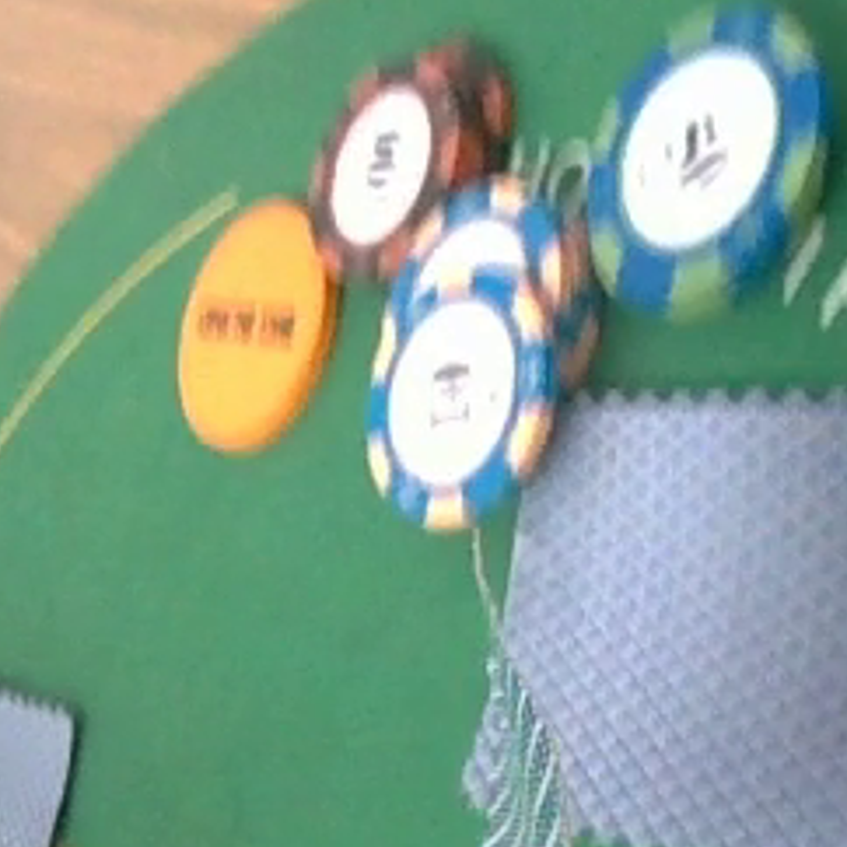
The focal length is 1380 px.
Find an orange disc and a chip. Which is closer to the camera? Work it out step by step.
Orange disc: pixel (260, 306), depth: about 26.7 cm
Chip: pixel (705, 190), depth: about 18.5 cm
Comparison: 18.5 < 26.7
Answer: chip
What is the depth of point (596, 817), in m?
0.192
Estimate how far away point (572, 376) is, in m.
0.204
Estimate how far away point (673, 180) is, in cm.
18.9
